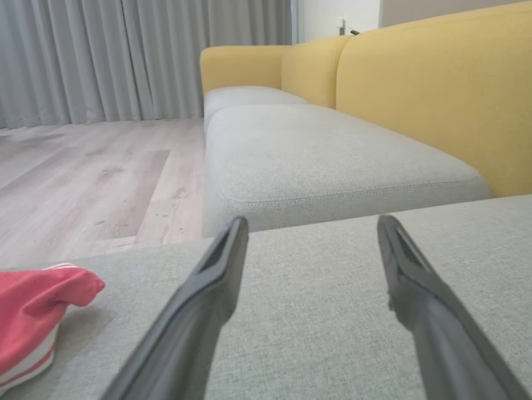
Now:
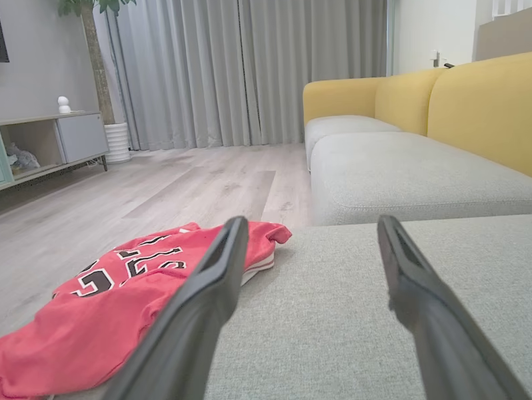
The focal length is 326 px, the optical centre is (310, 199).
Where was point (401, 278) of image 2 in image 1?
on the gripper
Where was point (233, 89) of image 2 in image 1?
[114, 53]
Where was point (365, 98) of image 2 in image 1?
[270, 67]
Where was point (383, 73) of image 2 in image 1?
[288, 41]
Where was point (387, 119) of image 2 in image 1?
[293, 91]
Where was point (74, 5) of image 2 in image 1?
out of view
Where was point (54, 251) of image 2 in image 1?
out of view
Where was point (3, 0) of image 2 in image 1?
out of view
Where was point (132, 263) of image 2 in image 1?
out of view
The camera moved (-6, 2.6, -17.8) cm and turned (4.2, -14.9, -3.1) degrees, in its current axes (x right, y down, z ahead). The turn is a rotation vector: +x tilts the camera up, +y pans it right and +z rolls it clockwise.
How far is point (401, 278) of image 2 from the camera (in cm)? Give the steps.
In image 1: it moves with the camera, so can't triangulate
Depth by eye ≈ 8.3 cm
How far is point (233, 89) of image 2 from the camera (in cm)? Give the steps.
In image 1: (114, 53)
Lens distortion: small
Corrected for the turn = (114, 53) rotated by (-4.2, 14.9, 3.1) degrees = (226, 87)
Shift in x = 226 - 233 = -7 px, too small to triangulate
Depth by eye ≈ 370.9 cm
